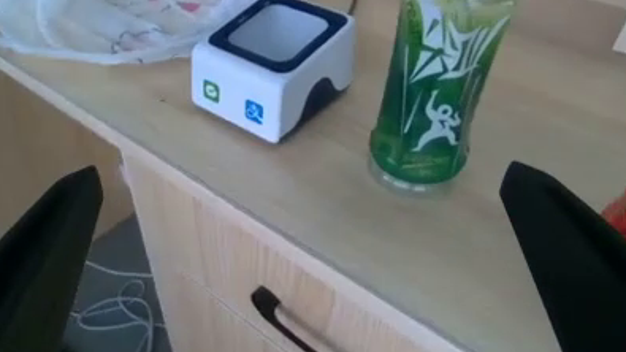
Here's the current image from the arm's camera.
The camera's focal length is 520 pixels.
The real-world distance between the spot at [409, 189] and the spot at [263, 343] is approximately 20.5 cm.
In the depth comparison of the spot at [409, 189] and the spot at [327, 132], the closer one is the spot at [409, 189].
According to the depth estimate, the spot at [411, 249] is 34.5 cm from the camera.
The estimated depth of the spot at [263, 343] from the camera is 46.6 cm.
